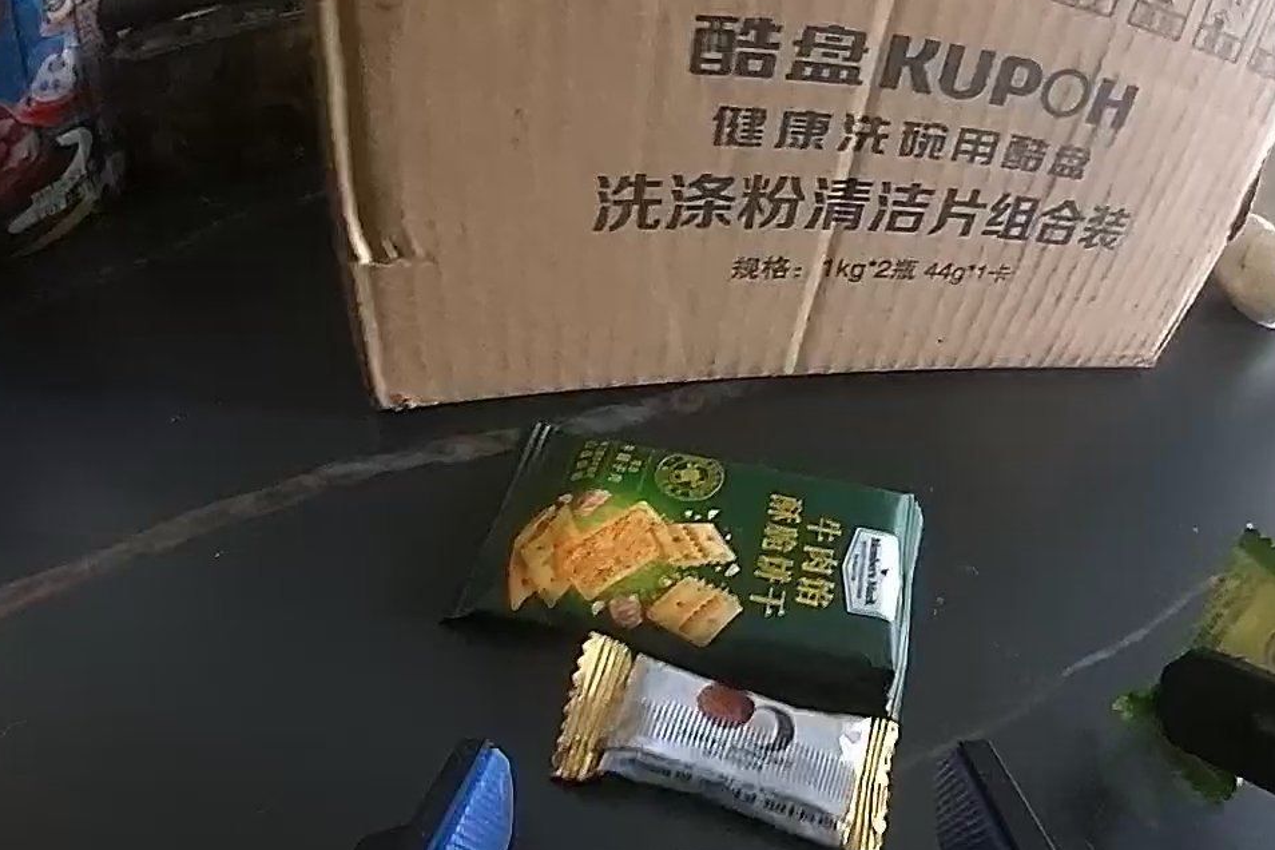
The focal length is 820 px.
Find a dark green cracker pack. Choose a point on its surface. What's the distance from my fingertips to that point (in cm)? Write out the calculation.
Where the fingertips would meet: pixel (720, 758), depth ≈ 13.1 cm
Dark green cracker pack: pixel (700, 574), depth ≈ 15.2 cm
Forward = object depth − fingertip depth = 15.2 − 13.1 = 2.1 cm
Right of the fingertips ≈ -0.4 cm
Down from the fingertips ≈ -2.9 cm
Distance = √(forward² + right² + down²) = √(2.1² + (-0.4)² + (-2.9)²) = 3.6 cm
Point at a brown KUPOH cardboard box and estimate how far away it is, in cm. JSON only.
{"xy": [801, 106], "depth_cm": 14.3}
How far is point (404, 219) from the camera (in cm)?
14.2
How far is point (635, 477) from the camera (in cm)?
16.7
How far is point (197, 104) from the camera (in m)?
0.228
